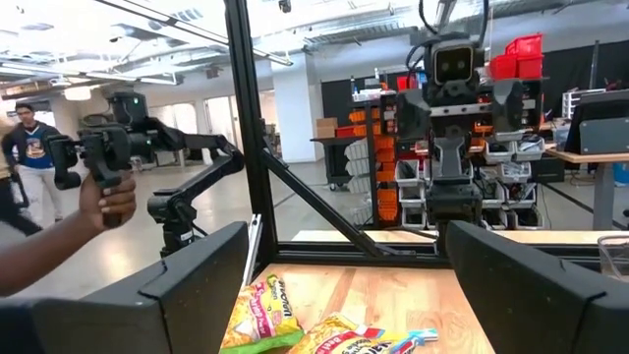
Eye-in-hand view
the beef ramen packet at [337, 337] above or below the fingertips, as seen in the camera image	Below
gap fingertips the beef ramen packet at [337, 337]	28.9 cm
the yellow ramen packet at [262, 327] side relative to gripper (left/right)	Left
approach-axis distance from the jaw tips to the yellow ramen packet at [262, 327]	21.2 cm
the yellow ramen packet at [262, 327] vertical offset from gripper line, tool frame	Down: 26.1 cm
